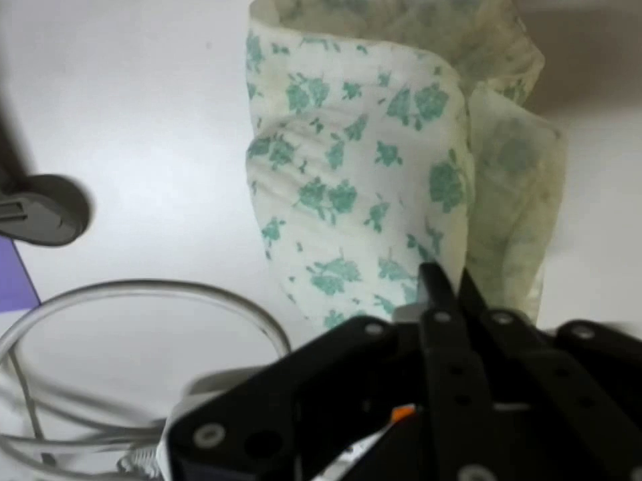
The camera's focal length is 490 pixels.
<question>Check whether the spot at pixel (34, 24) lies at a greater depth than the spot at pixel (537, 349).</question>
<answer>Yes</answer>
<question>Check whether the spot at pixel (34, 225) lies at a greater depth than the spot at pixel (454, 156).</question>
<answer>Yes</answer>
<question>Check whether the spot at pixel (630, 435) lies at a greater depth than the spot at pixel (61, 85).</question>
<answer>No</answer>
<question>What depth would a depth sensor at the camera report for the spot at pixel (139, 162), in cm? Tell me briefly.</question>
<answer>Looks like 29.7 centimetres.</answer>
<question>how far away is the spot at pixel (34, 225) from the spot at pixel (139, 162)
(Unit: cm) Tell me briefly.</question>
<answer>About 7.5 centimetres, straight-line.</answer>
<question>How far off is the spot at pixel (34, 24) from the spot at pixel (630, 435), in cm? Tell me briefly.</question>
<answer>31.1 centimetres or so.</answer>
